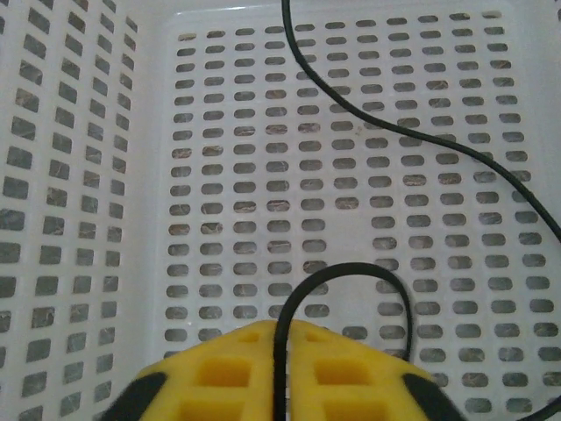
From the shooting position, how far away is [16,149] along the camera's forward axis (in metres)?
0.111

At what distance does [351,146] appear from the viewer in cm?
16.2

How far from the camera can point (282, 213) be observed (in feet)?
0.519

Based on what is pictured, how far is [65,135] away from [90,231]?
3.8 centimetres

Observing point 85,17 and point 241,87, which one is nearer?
point 85,17

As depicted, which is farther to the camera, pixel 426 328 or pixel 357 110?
pixel 357 110

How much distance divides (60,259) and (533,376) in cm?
18.8

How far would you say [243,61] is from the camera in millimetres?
176

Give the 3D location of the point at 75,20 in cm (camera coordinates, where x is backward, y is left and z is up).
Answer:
(-13.6, 8.4, 7.5)

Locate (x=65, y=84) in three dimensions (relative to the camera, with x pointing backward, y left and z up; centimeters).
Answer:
(-13.0, 8.4, 4.7)

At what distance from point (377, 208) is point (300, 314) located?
0.058 metres

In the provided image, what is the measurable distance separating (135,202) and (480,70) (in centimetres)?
17.7

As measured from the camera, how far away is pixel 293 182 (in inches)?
6.34

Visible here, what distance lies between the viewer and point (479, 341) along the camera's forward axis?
14.1 cm

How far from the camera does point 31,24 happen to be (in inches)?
4.66

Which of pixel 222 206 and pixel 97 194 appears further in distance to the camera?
pixel 222 206

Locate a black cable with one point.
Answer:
(351, 266)

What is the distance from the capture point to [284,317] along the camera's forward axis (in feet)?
0.281
